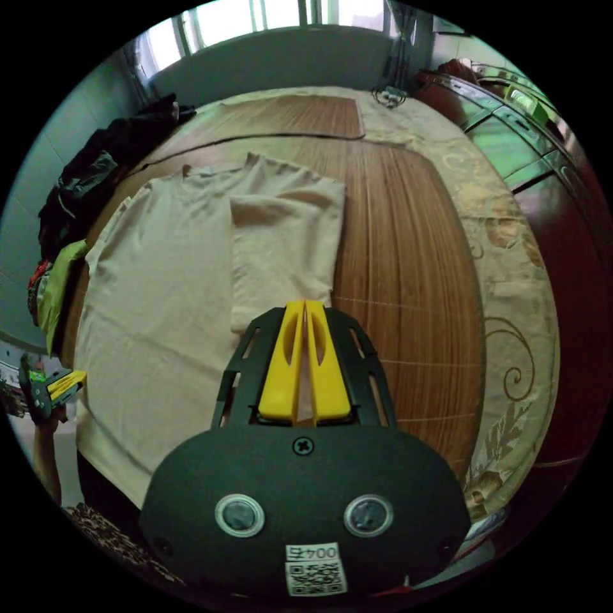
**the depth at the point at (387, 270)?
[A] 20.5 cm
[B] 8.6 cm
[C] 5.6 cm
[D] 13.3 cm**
[A] 20.5 cm

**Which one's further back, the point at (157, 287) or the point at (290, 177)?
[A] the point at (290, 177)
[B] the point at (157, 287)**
[A] the point at (290, 177)

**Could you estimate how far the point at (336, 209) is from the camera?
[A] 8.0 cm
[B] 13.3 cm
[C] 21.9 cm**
[C] 21.9 cm

